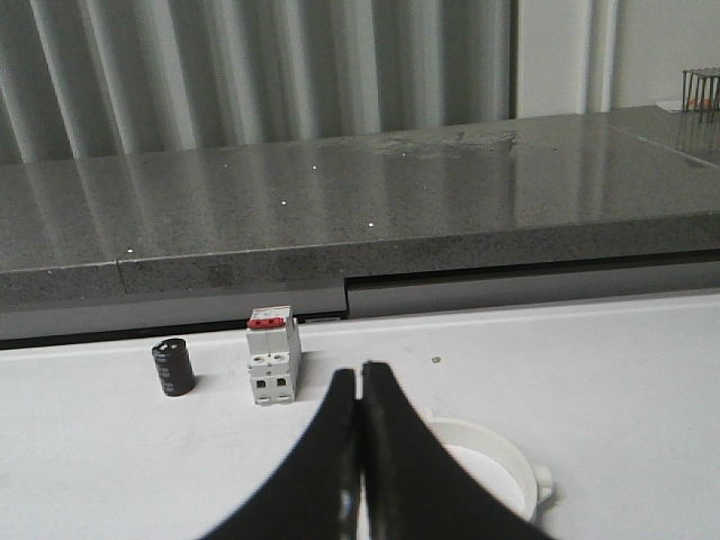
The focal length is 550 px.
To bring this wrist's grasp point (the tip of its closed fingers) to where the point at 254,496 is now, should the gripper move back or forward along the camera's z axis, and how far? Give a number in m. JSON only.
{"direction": "back", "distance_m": 0.046}

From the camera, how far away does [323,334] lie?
58.2 cm

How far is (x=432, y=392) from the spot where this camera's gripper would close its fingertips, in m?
0.379

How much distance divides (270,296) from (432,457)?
0.531 m

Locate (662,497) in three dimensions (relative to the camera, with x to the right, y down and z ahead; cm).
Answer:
(19.7, 15.5, 36.0)

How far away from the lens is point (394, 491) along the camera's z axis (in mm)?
71

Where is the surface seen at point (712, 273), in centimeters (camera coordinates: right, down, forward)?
(37.5, 1.8, 58.9)

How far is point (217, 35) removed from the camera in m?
1.000

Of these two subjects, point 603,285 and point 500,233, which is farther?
point 603,285

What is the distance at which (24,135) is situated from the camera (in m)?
1.048

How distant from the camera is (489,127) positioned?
39.51 inches

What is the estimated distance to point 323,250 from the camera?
560 millimetres

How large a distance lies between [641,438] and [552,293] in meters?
0.213

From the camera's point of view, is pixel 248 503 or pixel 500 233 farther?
pixel 500 233

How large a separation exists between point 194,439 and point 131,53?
2.632 ft

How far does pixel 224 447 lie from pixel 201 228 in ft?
0.909

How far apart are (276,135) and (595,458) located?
0.842 m

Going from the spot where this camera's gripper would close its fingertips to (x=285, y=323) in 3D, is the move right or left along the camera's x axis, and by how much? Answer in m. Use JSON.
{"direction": "left", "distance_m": 0.064}

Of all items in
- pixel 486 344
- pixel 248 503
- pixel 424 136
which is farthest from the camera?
pixel 424 136

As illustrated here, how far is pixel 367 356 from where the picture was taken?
0.537 meters

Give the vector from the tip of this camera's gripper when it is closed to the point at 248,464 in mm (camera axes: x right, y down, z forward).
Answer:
(-85, 125, 306)

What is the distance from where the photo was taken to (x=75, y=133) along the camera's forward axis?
1.054m

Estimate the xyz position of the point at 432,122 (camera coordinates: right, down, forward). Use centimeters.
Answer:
(14.2, -25.1, 103.1)

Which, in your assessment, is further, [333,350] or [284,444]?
[333,350]

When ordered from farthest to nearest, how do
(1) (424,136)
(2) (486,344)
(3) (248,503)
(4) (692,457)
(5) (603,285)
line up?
(1) (424,136) → (5) (603,285) → (2) (486,344) → (4) (692,457) → (3) (248,503)

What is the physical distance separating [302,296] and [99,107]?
706 mm

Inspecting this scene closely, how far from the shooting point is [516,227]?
21.74 inches
